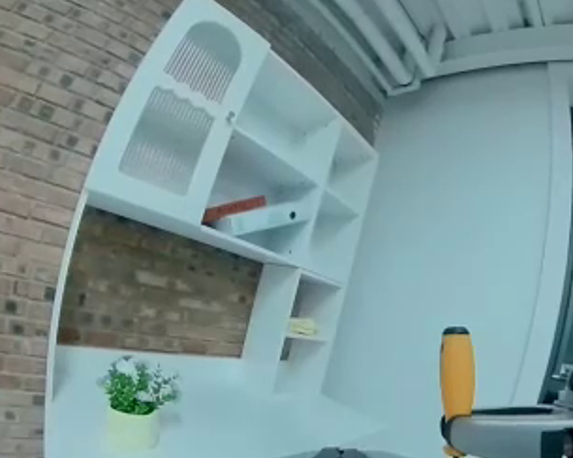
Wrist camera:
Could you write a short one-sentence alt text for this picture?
A tilted view of a white desk with a shelving hutch against a brick wall, with a potted plant on the desktop.
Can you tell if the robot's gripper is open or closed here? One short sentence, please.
I can't tell for sure, because the gripper's jaws aren't clearly visible in this view.
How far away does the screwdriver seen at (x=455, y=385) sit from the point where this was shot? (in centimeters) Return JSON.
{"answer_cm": 14.9}
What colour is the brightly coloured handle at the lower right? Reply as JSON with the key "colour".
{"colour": "orange"}
